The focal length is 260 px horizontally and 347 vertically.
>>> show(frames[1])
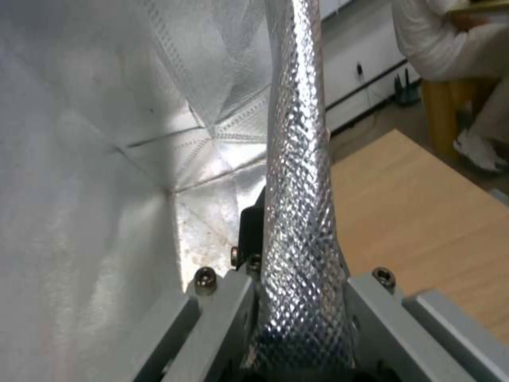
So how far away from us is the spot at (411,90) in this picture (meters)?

2.608 meters

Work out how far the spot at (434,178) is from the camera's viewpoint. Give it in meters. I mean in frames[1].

0.478 meters

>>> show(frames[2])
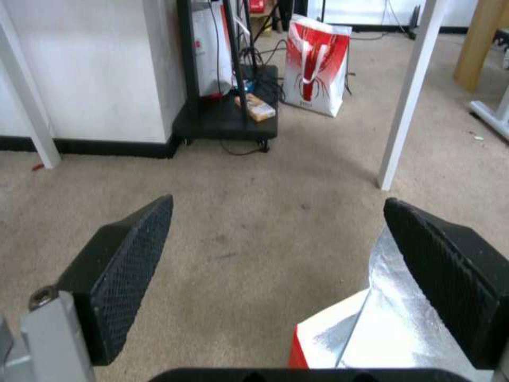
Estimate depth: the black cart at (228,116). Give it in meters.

1.074 meters

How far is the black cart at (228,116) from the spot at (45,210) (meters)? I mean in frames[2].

0.674 meters

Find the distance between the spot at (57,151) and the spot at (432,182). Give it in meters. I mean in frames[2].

1.403 meters

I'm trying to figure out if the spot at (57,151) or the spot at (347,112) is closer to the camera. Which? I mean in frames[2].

the spot at (57,151)

